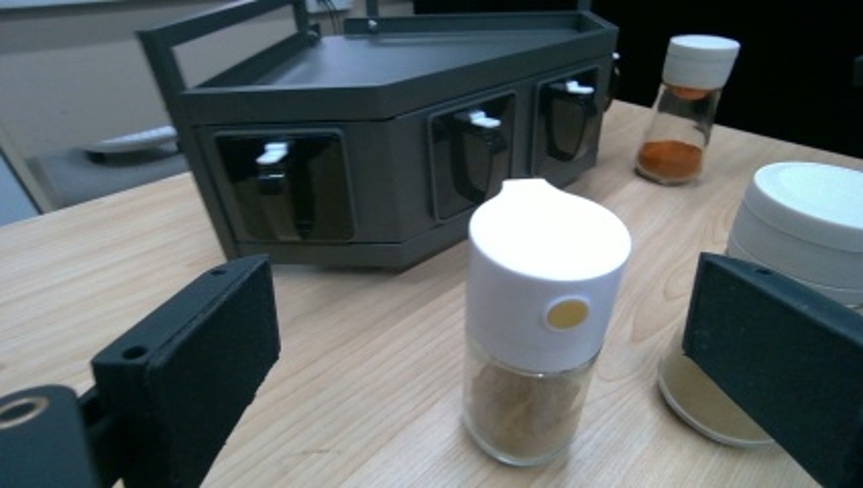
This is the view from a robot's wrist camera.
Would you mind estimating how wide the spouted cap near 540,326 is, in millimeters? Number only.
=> 57
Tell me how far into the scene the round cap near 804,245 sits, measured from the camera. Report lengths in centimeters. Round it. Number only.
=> 17
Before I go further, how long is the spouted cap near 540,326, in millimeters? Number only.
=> 81
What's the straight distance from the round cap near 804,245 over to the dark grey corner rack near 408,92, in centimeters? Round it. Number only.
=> 22
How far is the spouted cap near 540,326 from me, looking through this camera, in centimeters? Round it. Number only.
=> 17
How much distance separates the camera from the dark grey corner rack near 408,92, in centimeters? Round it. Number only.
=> 29
